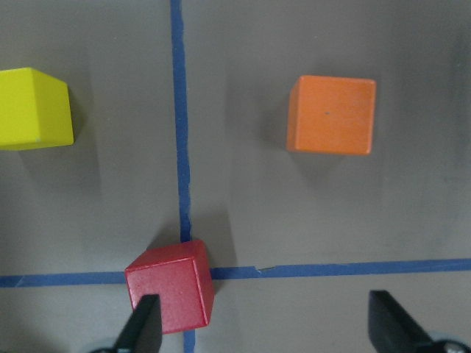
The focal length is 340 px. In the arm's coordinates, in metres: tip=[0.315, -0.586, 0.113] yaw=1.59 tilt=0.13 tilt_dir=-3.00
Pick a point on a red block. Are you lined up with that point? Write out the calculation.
Red block: pixel (174, 271)
Going straight down, the gripper lands at: (254, 250)
Gap right in the picture ~ -0.055 m
Gap up in the picture ~ -0.004 m
Picture right, in the arm's axes = (cos(yaw), sin(yaw)) = (cos(1.59), sin(1.59)) = (-0.019, 1.000)
Picture up, in the arm's axes = (-sin(yaw), cos(yaw)) = (-1.000, -0.019)
Move = gap right * picture right + gap up * picture up = -0.055 * (-0.019, 1.000) + (-0.004) * (-1.000, -0.019) = (0.005, -0.055) m
New position = tip + move = (0.315, -0.586) + (0.005, -0.055) = (0.320, -0.641) m
Distance to move = sqrt(0.005**2 + (-0.055)**2) = 0.055 m
Lined up (within 0.02 m)? 0.055 >= 0.02, so no
